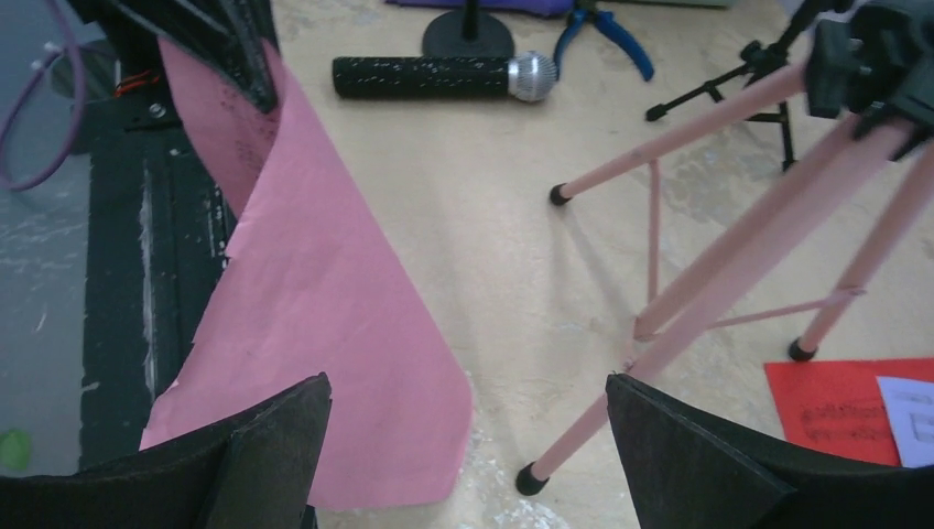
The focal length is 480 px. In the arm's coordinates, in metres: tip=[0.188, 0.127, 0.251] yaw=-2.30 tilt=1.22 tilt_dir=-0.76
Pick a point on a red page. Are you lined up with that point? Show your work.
Red page: at (837, 402)
Spot straight below the gripper: (448, 463)
Gap right in the image ≈ 0.333 m
Gap up in the image ≈ 0.047 m
Image right, in the arm's axes = (cos(yaw), sin(yaw)) = (cos(-2.30), sin(-2.30)) = (-0.666, -0.746)
Image up, in the arm's axes = (-sin(yaw), cos(yaw)) = (0.746, -0.666)
Move = gap right × image right + gap up × image up = 0.333 × (-0.666, -0.746) + 0.047 × (0.746, -0.666) = (-0.187, -0.280) m
Goal = tip + move = (0.188, 0.127) + (-0.187, -0.280) = (0.001, -0.153) m
Distance to move = √((-0.187)² + (-0.280)²) = 0.337 m
Lined up (within 0.02 m)? 0.337 ≥ 0.02, so no
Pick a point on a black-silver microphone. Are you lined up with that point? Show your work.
Black-silver microphone: at (441, 77)
Spot straight below the gripper: (448, 463)
Gap right in the image ≈ -0.013 m
Gap up in the image ≈ 0.372 m
Image right, in the arm's axes = (cos(yaw), sin(yaw)) = (cos(-2.30), sin(-2.30)) = (-0.666, -0.746)
Image up, in the arm's axes = (-sin(yaw), cos(yaw)) = (0.746, -0.666)
Move = gap right × image right + gap up × image up = -0.013 × (-0.666, -0.746) + 0.372 × (0.746, -0.666) = (0.286, -0.238) m
Goal = tip + move = (0.188, 0.127) + (0.286, -0.238) = (0.474, -0.111) m
Distance to move = √(0.286² + (-0.238)²) = 0.372 m
Lined up (within 0.02 m)? 0.372 ≥ 0.02, so no
